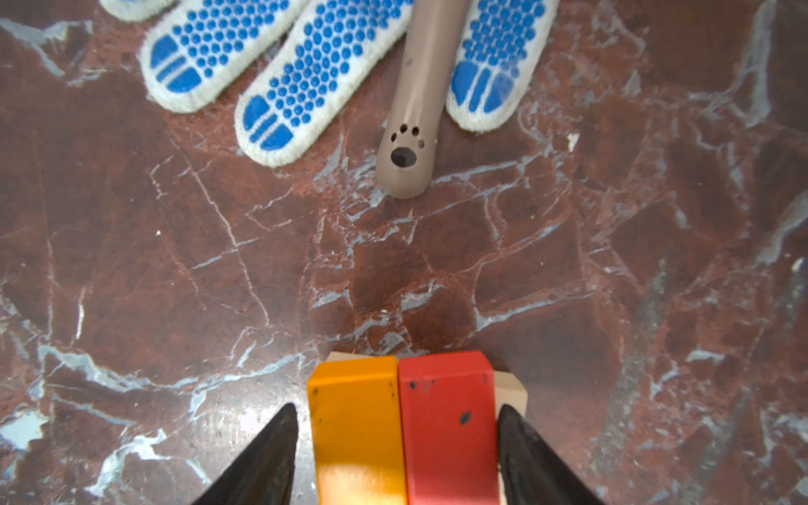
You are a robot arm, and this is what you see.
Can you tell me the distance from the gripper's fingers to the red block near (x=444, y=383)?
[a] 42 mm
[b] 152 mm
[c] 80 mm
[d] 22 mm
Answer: d
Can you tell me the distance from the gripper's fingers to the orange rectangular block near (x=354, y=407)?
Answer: 14 mm
